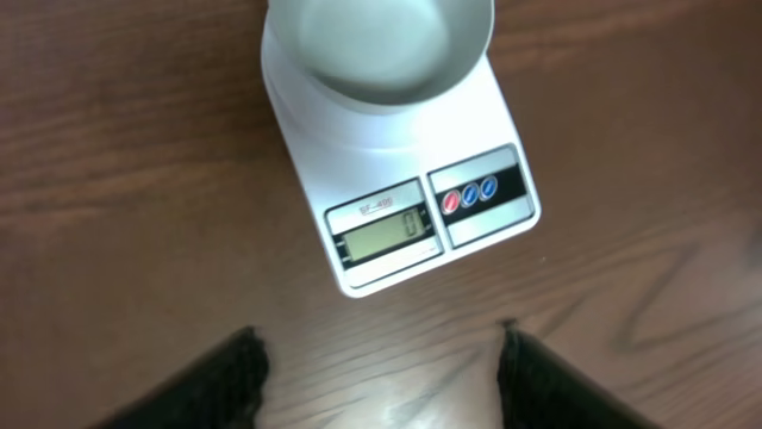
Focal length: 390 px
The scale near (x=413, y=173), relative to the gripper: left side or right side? Right
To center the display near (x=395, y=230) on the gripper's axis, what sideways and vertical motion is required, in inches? Right 0.3 in, then down 2.0 in
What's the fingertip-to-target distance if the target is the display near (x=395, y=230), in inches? 6.4 in
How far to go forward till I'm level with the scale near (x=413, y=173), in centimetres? 17.3 cm
